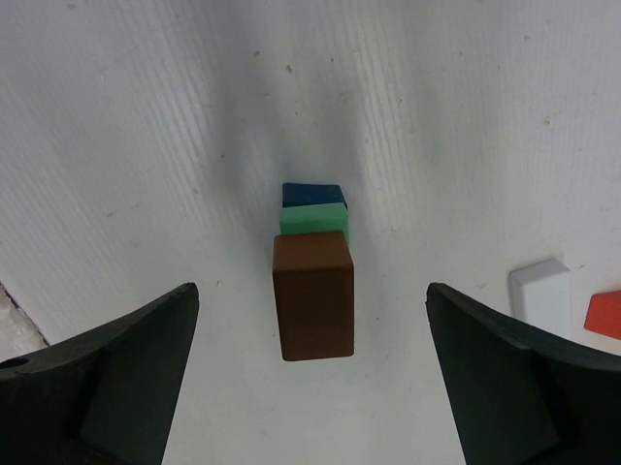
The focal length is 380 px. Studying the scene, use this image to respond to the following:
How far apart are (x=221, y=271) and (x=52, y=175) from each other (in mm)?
96

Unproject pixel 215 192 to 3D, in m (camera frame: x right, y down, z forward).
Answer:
(-0.053, -0.024, 0.196)

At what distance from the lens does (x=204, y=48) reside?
0.17m

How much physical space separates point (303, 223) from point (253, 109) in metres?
0.06

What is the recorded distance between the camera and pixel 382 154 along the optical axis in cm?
19.5

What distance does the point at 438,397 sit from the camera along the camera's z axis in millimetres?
279

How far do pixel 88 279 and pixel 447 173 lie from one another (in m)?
0.21

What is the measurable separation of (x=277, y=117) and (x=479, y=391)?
143mm

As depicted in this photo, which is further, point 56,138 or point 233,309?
point 233,309

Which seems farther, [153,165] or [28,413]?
[153,165]

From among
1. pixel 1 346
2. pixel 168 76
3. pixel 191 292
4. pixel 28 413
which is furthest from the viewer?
pixel 1 346

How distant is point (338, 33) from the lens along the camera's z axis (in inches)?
6.70

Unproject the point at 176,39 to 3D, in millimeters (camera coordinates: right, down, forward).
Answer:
(-63, -88, 166)

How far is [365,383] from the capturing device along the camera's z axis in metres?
0.27

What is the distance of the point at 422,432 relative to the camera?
0.29 metres

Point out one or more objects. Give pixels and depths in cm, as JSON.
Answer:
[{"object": "tower", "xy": [312, 291], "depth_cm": 13.8}, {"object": "pale block", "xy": [539, 291], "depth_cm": 22.8}]

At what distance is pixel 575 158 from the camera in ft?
0.67

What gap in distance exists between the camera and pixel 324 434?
28.6cm
